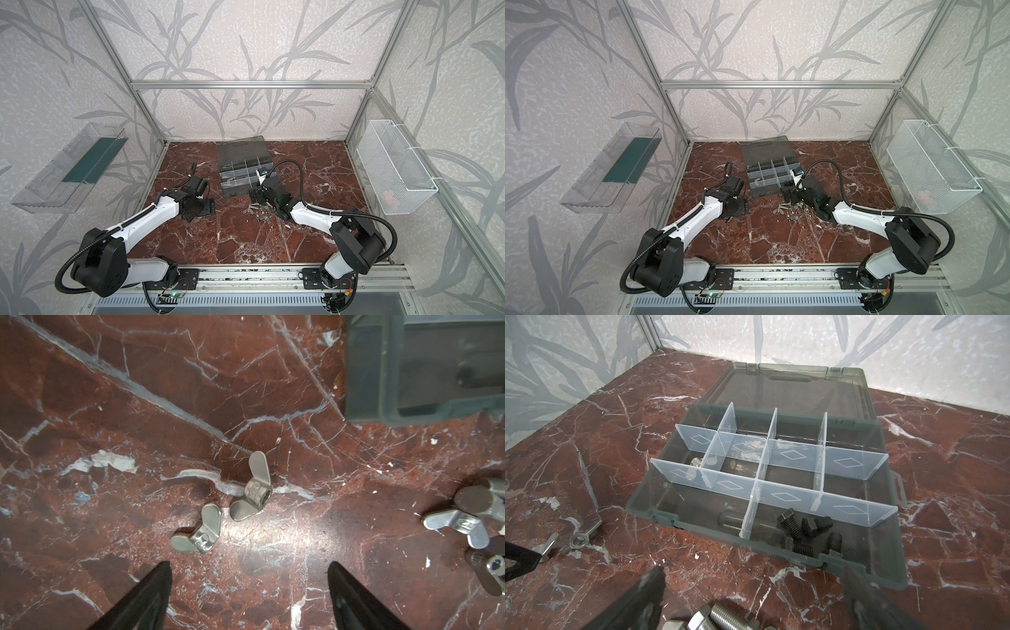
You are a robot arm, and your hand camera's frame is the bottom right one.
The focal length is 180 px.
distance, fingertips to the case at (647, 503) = 203 mm
